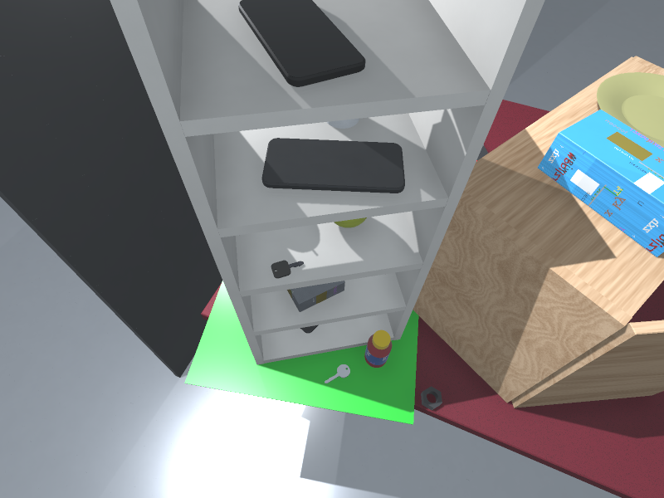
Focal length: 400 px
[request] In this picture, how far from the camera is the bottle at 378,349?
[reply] 26.9 inches.
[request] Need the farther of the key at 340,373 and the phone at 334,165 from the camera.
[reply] The key.
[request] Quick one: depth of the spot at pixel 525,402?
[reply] 26.4 inches.
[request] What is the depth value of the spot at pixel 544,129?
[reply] 24.4 inches.
